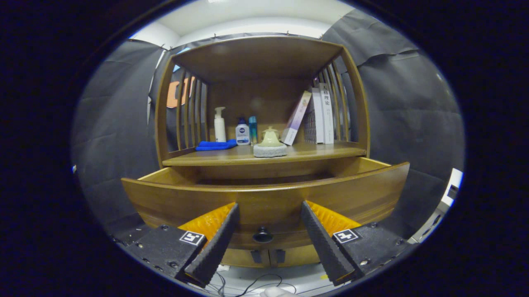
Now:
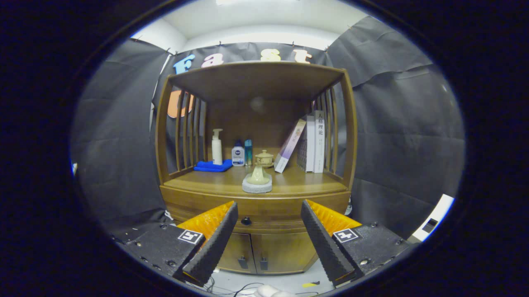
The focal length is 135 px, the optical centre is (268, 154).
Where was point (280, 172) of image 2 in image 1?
[289, 144]
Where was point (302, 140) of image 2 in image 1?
[309, 112]
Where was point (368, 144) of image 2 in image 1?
[371, 123]
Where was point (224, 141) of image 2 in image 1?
[227, 120]
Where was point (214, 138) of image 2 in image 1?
[216, 117]
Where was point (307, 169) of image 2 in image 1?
[317, 140]
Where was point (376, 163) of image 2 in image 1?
[382, 141]
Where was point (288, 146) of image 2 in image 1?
[295, 117]
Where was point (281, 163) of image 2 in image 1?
[290, 135]
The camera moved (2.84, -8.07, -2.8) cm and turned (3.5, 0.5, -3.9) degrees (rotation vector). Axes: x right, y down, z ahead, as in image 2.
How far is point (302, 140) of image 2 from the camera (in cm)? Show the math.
In image 1: (309, 112)
Lens distortion: too large to triangulate
Depth by eye ≈ 55.8 cm
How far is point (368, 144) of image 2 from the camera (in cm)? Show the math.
In image 1: (371, 123)
Lens distortion: too large to triangulate
Depth by eye ≈ 77.8 cm
